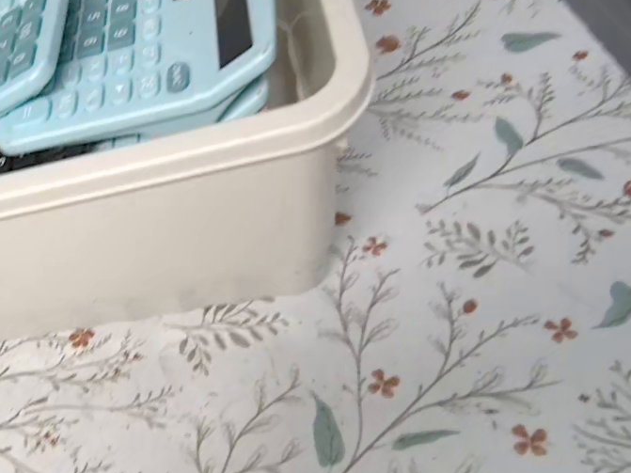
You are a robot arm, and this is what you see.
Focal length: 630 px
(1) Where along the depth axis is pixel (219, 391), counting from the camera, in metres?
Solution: 0.331
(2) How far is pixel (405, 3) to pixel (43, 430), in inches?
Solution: 14.3
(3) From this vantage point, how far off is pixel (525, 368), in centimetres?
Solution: 33.4
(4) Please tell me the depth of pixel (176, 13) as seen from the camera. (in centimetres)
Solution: 32.0
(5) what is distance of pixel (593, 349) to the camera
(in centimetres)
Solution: 33.8
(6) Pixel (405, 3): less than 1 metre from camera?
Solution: yes
